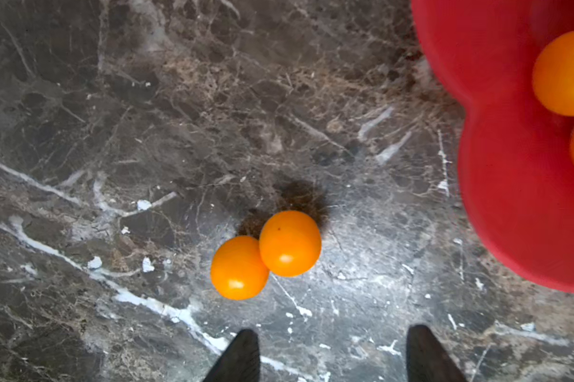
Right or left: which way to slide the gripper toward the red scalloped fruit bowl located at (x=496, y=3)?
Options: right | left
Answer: right
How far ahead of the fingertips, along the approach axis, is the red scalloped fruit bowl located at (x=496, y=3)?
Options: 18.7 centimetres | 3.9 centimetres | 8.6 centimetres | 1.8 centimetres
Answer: 8.6 centimetres
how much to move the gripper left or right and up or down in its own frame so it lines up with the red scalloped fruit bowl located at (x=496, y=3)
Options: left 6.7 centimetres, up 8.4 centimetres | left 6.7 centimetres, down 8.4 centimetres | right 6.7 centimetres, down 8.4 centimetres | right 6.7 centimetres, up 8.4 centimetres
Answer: right 6.7 centimetres, up 8.4 centimetres
